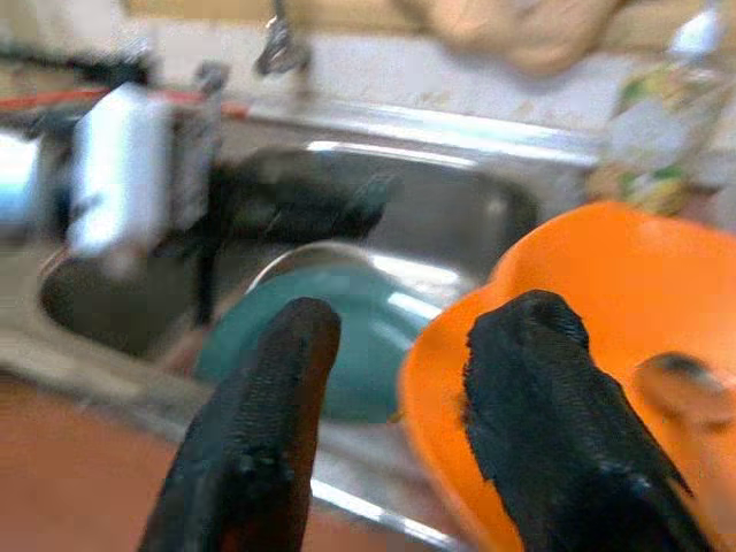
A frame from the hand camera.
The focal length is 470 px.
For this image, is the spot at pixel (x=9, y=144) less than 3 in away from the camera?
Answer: no
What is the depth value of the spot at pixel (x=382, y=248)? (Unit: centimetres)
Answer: Approximately 57.4 cm.
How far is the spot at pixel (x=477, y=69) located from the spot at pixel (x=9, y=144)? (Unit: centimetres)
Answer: ~50.0 cm
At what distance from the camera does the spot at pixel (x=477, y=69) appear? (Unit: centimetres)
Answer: 53.9 cm or so.
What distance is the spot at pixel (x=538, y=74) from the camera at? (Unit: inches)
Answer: Approximately 19.9 in.
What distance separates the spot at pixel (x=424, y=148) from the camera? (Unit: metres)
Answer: It's about 0.537 m away.
